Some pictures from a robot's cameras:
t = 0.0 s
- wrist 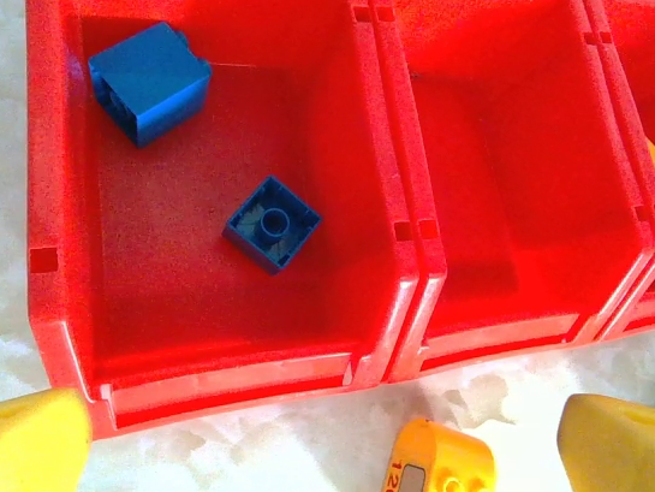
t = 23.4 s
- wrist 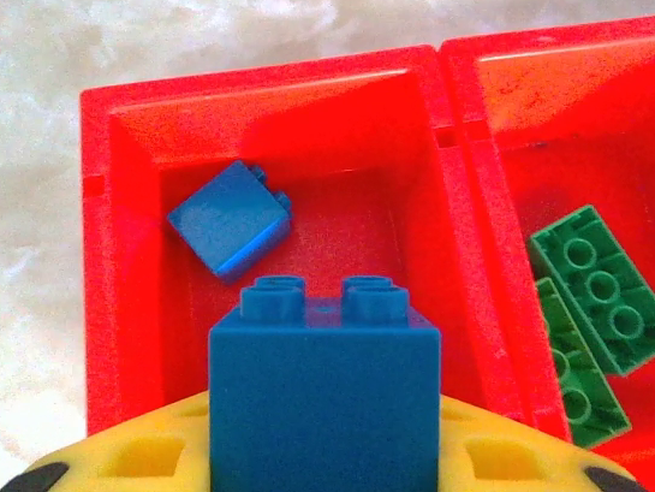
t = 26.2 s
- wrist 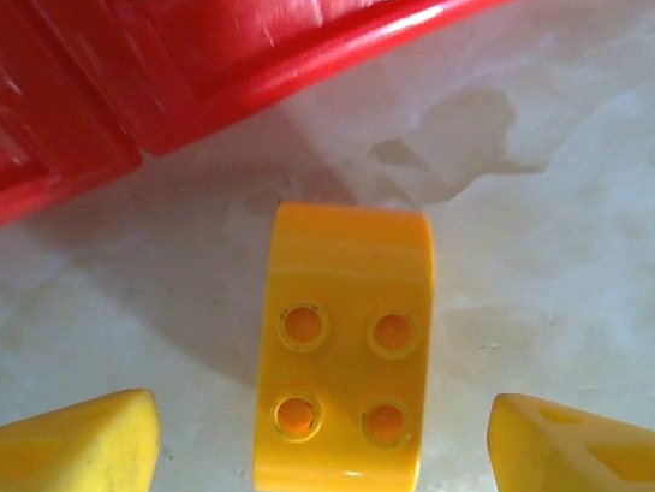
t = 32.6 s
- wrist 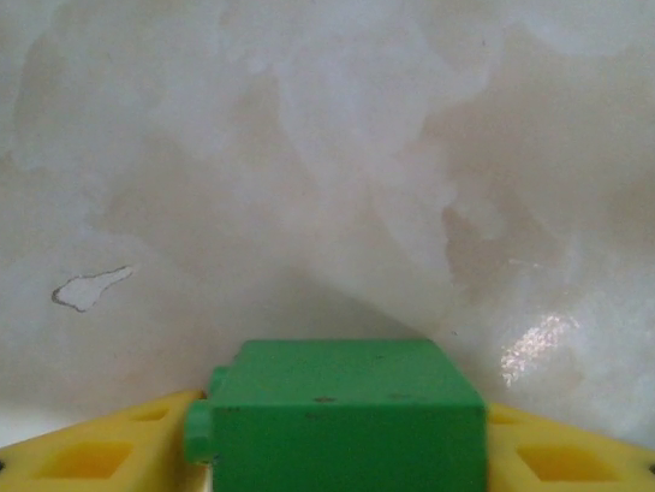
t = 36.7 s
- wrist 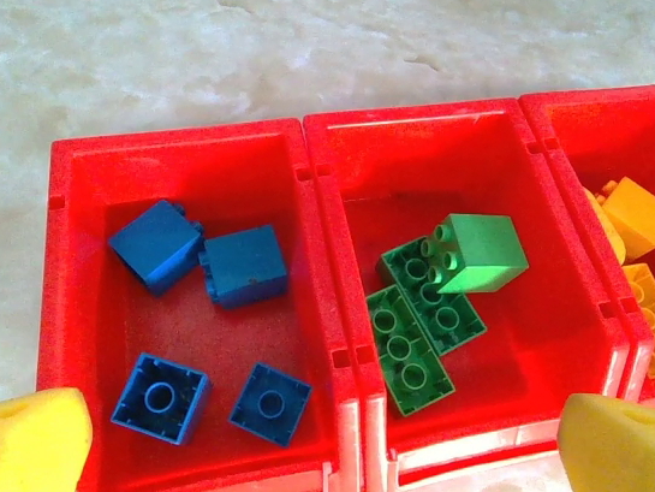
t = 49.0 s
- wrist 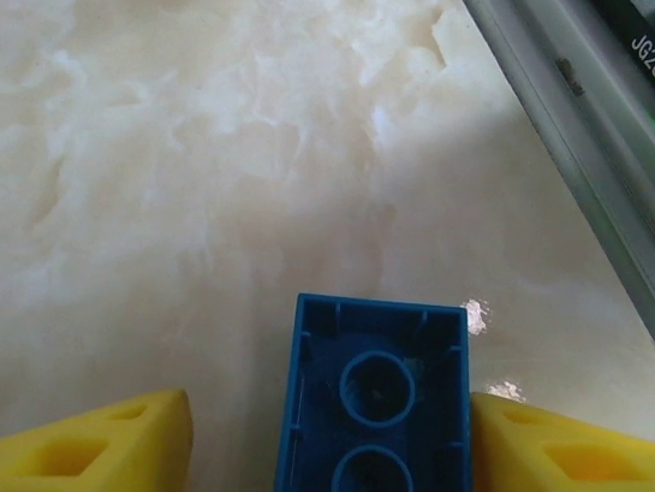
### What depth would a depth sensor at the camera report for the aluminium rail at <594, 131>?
13.7 cm

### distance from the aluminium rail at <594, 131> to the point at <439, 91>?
4.6 cm

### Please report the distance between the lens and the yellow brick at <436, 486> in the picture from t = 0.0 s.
19.2 cm

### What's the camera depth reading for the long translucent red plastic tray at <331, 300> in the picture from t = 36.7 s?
20.1 cm

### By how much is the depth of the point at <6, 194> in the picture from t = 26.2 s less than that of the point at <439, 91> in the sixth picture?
5.1 cm

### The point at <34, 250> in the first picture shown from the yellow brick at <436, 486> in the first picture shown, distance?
17.1 cm

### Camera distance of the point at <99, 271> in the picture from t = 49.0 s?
11.8 cm

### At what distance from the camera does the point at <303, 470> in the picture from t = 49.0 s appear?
8.8 cm

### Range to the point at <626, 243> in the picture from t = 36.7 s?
29.1 cm

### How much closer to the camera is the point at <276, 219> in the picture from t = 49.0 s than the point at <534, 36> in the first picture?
12.4 cm

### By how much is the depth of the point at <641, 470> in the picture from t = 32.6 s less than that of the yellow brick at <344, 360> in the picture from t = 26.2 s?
2.2 cm

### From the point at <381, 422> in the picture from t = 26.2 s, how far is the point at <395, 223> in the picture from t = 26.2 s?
3.8 cm

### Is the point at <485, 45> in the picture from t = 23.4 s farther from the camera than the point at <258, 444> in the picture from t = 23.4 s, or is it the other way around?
The point at <485, 45> in the picture from t = 23.4 s

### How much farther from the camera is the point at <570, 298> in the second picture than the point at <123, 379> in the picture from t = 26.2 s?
6.5 cm

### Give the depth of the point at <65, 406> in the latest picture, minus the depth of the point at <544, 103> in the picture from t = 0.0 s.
-14.6 cm

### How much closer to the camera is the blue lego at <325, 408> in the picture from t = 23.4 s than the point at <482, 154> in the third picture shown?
6.3 cm

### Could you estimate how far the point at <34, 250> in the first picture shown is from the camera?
12.8 cm

